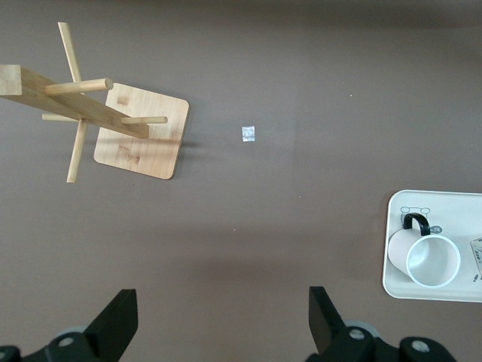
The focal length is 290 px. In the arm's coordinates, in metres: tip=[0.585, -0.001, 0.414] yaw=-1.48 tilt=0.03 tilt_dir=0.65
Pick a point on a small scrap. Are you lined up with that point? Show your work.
Small scrap: at (249, 133)
Going straight down, the gripper lands at: (242, 202)
Offset right in the picture ≈ 0.017 m
Offset up in the picture ≈ 0.137 m
Picture right, in the arm's axes = (cos(yaw), sin(yaw)) = (cos(-1.48), sin(-1.48)) = (0.091, -0.996)
Picture up, in the arm's axes = (-sin(yaw), cos(yaw)) = (0.996, 0.091)
Move = offset right × picture right + offset up × picture up = 0.017 × (0.091, -0.996) + 0.137 × (0.996, 0.091) = (0.138, -0.004) m
New position = tip + move = (0.585, -0.001) + (0.138, -0.004) = (0.723, -0.005) m
Distance to move = √(0.138² + (-0.004)²) = 0.138 m
Lined up (within 0.02 m)? 0.138 ≥ 0.02, so no
